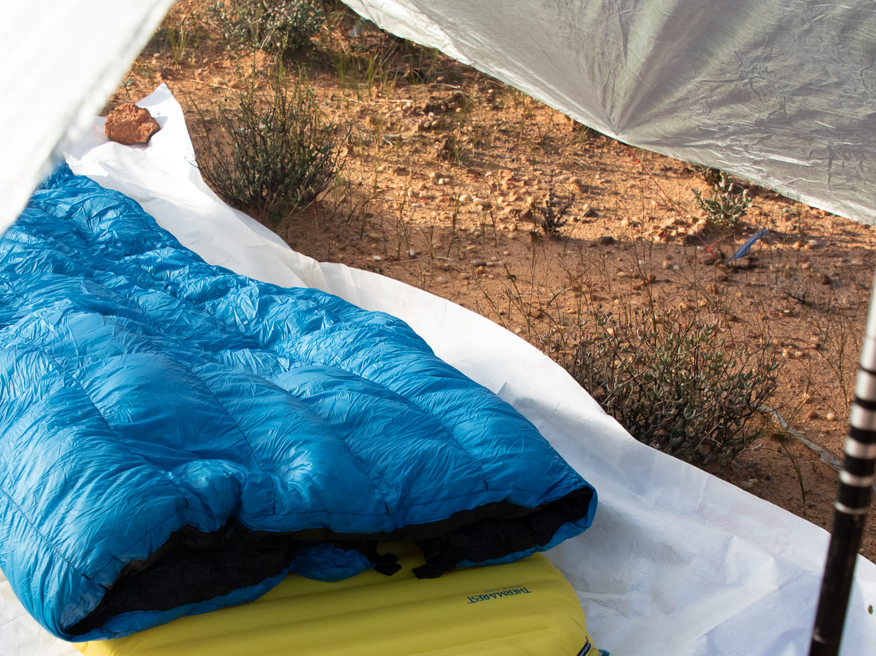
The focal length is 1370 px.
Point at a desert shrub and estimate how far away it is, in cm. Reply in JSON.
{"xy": [675, 382], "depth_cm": 190.3}
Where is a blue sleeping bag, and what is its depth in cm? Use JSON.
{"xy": [202, 425], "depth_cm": 150.8}
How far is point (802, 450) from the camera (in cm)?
197.8
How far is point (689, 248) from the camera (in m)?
2.557
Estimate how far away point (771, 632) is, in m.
1.550
